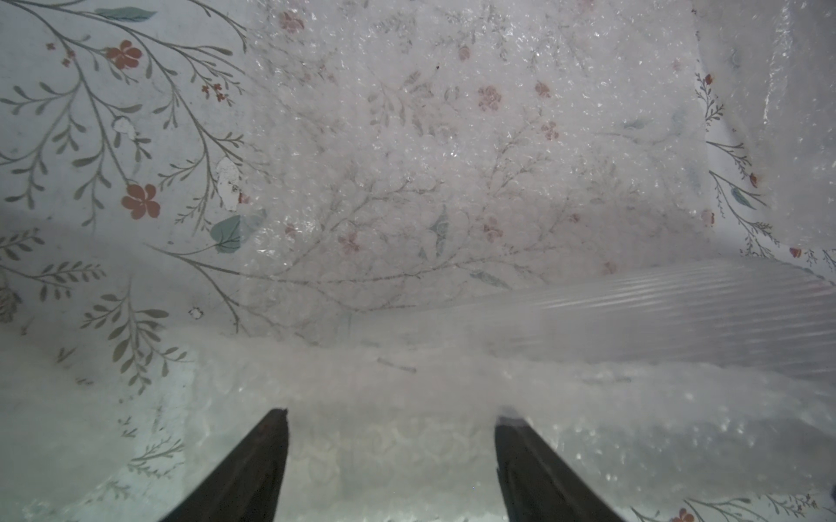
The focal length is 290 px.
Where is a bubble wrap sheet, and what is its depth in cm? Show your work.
Pixel: (480, 142)
Opposite edges: (258, 171), (703, 171)
Size in pixels = 703 − 258 = 445 px
Physical size ≈ 29.6 cm
Distance = focal length × physical size / size in pixels = 290 × 29.6 / 445 = 19.3 cm
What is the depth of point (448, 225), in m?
0.176
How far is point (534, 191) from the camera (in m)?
0.186
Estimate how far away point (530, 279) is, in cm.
18.0
